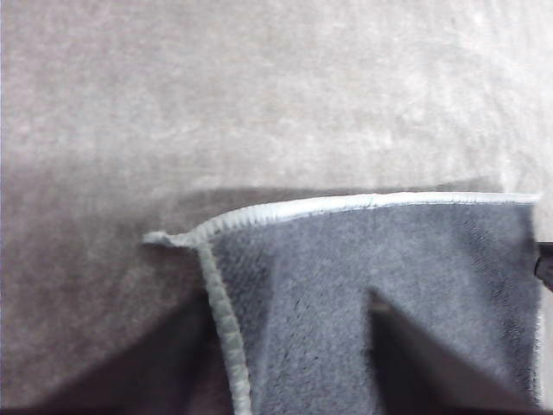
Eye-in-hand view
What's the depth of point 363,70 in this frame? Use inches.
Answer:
7.9 in
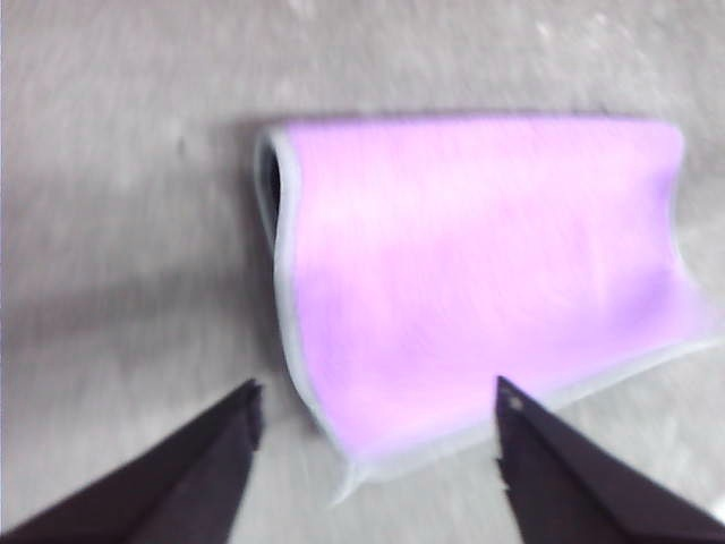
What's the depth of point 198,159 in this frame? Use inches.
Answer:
6.5 in
